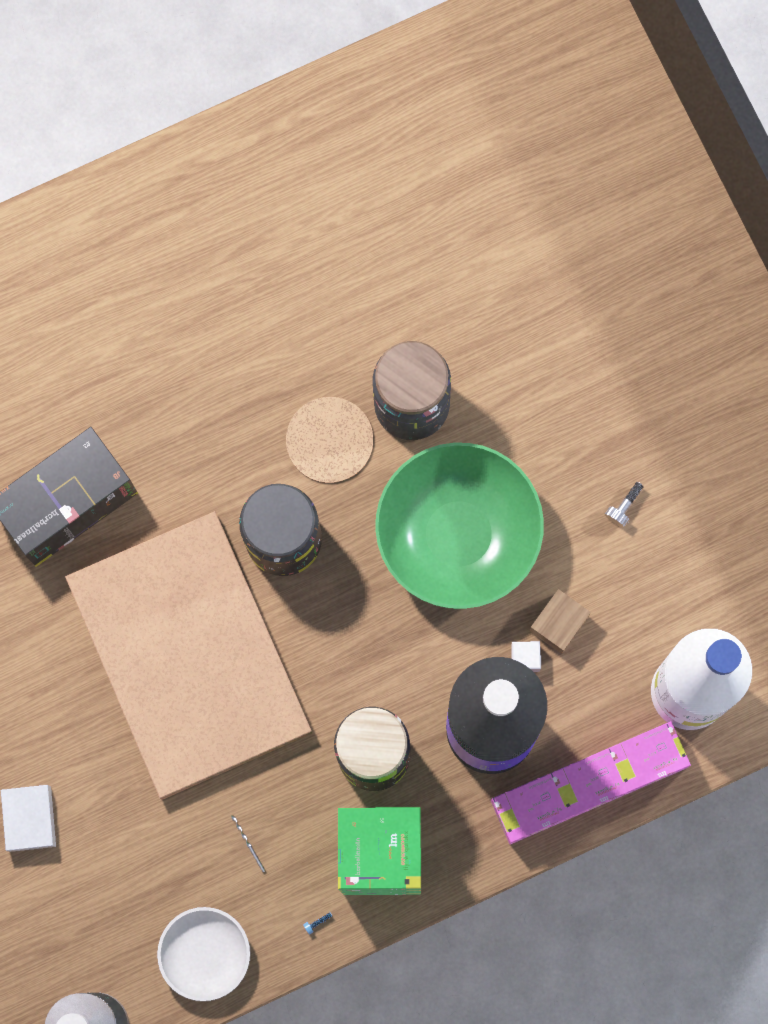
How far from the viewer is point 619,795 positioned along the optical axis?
2578mm

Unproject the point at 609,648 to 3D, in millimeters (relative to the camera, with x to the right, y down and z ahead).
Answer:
(221, 134, 2640)

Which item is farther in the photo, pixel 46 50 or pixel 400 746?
pixel 46 50

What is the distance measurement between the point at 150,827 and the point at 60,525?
1.006 feet

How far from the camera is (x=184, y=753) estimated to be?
260.5 centimetres

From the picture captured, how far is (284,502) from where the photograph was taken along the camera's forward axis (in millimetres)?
2549

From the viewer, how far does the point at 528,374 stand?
268.7cm

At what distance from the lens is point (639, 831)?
3349 millimetres

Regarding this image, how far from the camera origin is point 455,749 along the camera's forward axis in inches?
100.67

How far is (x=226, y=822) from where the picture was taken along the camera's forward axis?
261.6cm

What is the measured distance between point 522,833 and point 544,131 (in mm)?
711

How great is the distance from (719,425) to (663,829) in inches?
32.58

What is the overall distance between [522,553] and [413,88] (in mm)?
495

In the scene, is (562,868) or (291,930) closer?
(291,930)

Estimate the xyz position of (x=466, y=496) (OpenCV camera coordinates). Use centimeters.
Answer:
(8.2, -1.5, 266.2)

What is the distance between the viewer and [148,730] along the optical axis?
260.9 centimetres
